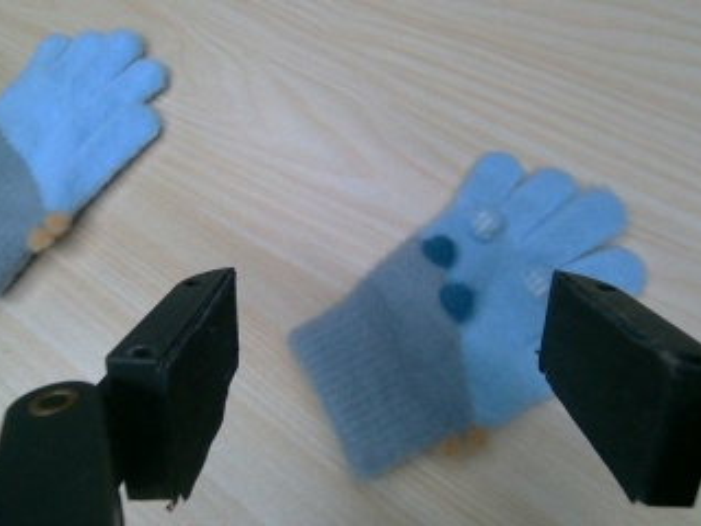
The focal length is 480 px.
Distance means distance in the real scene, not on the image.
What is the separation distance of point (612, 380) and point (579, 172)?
5.37 inches

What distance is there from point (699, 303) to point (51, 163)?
0.264 meters

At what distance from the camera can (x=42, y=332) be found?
0.192 meters

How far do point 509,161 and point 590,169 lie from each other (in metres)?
0.032

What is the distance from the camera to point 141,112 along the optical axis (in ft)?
0.703

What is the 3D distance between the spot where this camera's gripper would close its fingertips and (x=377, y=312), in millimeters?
56

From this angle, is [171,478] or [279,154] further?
[279,154]

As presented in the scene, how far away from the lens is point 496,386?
0.522 feet

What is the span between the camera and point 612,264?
17.3cm

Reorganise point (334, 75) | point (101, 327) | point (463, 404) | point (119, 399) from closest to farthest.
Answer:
point (119, 399), point (463, 404), point (101, 327), point (334, 75)

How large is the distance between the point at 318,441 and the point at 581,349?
11.0 cm

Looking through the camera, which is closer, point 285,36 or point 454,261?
point 454,261

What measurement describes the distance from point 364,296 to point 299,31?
0.455 ft

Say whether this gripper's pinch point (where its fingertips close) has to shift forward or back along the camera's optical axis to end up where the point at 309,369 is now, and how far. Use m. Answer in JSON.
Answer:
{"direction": "forward", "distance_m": 0.051}

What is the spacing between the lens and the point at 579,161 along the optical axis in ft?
0.631

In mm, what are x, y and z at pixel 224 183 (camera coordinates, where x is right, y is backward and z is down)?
(-55, -206, -35)

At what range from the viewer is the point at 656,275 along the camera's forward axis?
17.5cm

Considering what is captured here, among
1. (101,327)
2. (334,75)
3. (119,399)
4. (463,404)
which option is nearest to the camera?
(119,399)

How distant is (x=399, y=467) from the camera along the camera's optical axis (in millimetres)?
164

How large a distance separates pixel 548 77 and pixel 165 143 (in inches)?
6.77

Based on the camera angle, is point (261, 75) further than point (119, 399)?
Yes

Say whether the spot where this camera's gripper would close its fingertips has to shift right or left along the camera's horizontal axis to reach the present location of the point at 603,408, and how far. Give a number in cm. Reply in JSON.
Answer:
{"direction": "right", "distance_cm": 3.4}

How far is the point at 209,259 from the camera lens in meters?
0.195

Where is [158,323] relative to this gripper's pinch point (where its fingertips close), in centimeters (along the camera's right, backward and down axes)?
(-3.7, 3.8, 0.3)

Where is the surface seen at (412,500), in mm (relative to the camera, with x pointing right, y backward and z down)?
(21, -160, 80)

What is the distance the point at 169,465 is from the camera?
66 mm

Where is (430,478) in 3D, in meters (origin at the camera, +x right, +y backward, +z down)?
(0.027, -0.162, 0.073)
